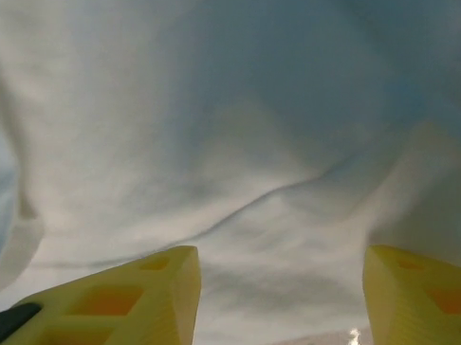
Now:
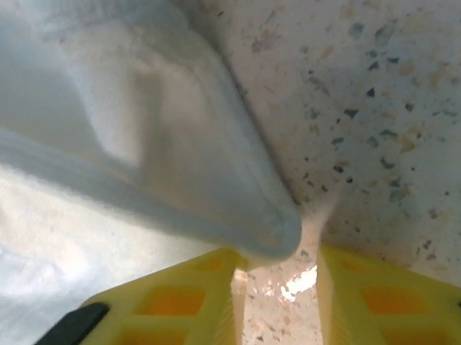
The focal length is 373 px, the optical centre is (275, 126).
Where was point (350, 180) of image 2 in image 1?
moved
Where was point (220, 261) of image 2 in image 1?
on the gripper
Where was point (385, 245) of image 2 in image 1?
moved
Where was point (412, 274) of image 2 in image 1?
on the gripper
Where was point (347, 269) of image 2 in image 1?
on the gripper
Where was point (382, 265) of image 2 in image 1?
on the gripper
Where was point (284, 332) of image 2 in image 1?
out of view
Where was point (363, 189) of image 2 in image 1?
moved
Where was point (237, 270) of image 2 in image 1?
on the gripper
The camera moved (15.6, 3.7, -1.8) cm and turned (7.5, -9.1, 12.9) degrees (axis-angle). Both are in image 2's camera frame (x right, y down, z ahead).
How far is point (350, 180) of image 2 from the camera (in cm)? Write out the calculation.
Match in image 1: it moved, so can't triangulate
Estimated depth ≈ 8.3 cm
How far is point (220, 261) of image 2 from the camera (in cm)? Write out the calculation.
Match in image 1: it moves with the camera, so can't triangulate
Estimated depth ≈ 8.0 cm
